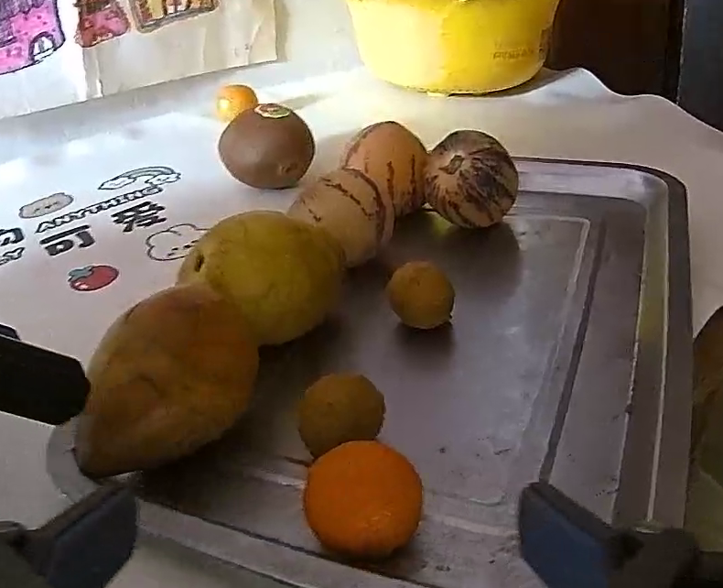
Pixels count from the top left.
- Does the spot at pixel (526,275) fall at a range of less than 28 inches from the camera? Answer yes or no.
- Yes
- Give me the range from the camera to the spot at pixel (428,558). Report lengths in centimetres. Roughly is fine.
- 18 centimetres
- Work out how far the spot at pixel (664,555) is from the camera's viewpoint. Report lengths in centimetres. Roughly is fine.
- 8 centimetres
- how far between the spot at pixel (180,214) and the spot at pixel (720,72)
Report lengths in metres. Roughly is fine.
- 0.67 metres
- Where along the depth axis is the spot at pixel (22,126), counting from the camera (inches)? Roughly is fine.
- 20 inches
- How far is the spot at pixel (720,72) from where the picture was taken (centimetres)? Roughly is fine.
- 72 centimetres
